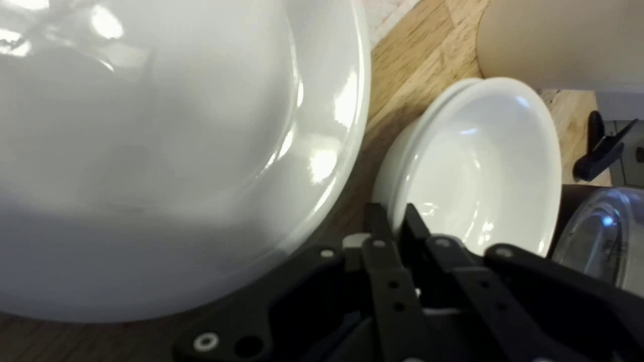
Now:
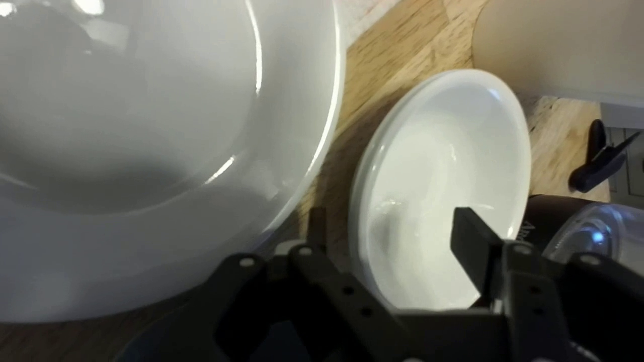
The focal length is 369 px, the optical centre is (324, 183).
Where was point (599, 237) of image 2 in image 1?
[609, 221]
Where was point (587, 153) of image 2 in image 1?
[588, 143]
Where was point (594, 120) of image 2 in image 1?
[592, 112]
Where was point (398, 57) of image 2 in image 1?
[411, 62]
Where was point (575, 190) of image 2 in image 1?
[579, 179]
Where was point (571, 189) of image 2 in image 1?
[576, 178]
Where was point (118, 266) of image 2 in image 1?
[182, 267]
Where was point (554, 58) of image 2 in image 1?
[556, 53]
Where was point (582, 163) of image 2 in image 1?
[584, 153]
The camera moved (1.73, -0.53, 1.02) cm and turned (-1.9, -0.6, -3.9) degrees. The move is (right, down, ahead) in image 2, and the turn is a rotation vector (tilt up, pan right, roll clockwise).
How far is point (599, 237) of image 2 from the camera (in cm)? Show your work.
Match in image 1: (609, 221)
Lens distortion: small
Corrected for the turn = (609, 221) rotated by (1.9, 0.6, 3.9) degrees = (611, 228)
Disparity in x = 611 − 599 = 12 px
Pixels from centre = 611 − 324 = 287 px
Depth = (focal length × move right − pixels from centre × move ahead) / disparity = (369 × 1.73 − 287 × 1.02) / 12 = (638.37 − 292.74) / 12 = 345.63 / 12 = 28.8 cm
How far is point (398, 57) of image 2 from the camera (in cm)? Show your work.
Match in image 1: (411, 62)
Lens distortion: small
Corrected for the turn = (411, 62) rotated by (1.9, 0.6, 3.9) degrees = (425, 54)
Disparity in x = 425 − 398 = 27 px
Pixels from centre = 425 − 324 = 101 px
Depth = (focal length × move right − pixels from centre × move ahead) / disparity = (369 × 1.73 − 101 × 1.02) / 27 = (638.37 − 103.02) / 27 = 535.35 / 27 = 19.8 cm
